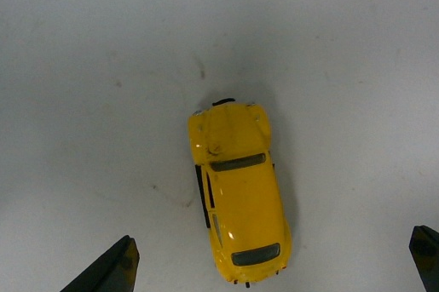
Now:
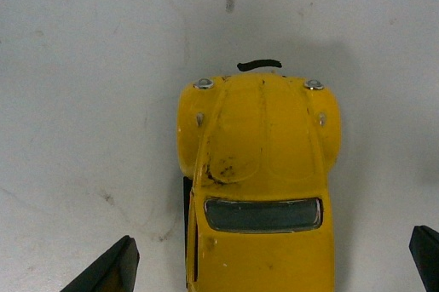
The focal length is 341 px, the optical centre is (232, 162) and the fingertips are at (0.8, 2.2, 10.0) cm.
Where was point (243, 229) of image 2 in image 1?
[230, 169]
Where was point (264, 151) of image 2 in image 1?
[233, 137]
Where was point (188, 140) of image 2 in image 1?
[195, 140]
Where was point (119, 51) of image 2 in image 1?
[150, 107]
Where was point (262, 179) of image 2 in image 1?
[234, 148]
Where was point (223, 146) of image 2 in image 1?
[213, 138]
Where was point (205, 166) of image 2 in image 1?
[206, 148]
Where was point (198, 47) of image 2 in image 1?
[190, 98]
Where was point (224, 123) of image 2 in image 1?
[212, 127]
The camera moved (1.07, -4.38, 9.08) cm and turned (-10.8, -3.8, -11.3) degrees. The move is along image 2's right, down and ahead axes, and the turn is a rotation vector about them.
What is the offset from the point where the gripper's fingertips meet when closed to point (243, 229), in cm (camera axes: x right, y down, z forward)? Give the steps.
In image 1: (230, 169)
Lens distortion: small
Without the rotation = (230, 169) rotated by (10.8, 3.8, 11.3) degrees = (258, 106)
Parallax in y = 106 - 229 = -123 px
Pixels from centre = 106 - 162 = -56 px
Depth = (focal length * move down - pixels from centre * move ahead) / parallax = (341 * (-4.38) - (-56) * 9.08) / (-123) = (-1493.58 - (-508.48)) / (-123) = -985.1 / (-123) = 8.0 cm
Right of the camera = (x - centre x) * depth / focal length = (243 - 232) * 8.0 / 341 = 0.3 cm
Down from the camera = (y - centre y) * depth / focal length = (229 - 162) * 8.0 / 341 = 1.6 cm
Offset = (right, down, depth) - fingertips = (0.3, 1.6, 8.0) - (0.8, 2.2, 10.0) = (-0.5, -0.6, -2.0) cm
Between the fingers? maybe
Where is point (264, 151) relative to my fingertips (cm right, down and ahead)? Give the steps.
In image 1: (233, 137)
Lens distortion: small
Without the rotation = (233, 137) rotated by (10.8, 3.8, 11.3) degrees = (268, 74)
Parallax in y = 74 - 151 = -77 px
Pixels from centre = 74 - 162 = -88 px
Depth = (focal length * move down - pixels from centre * move ahead) / parallax = (341 * (-4.38) - (-88) * 9.08) / (-77) = (-1493.58 - (-799.04)) / (-77) = -694.54 / (-77) = 9.0 cm
Right of the camera = (x - centre x) * depth / focal length = (264 - 232) * 9.0 / 341 = 0.8 cm
Down from the camera = (y - centre y) * depth / focal length = (151 - 162) * 9.0 / 341 = -0.3 cm
Offset = (right, down, depth) - fingertips = (0.8, -0.3, 9.0) - (0.8, 2.2, 10.0) = (0.0, -2.5, -1.0) cm
Between the fingers? no
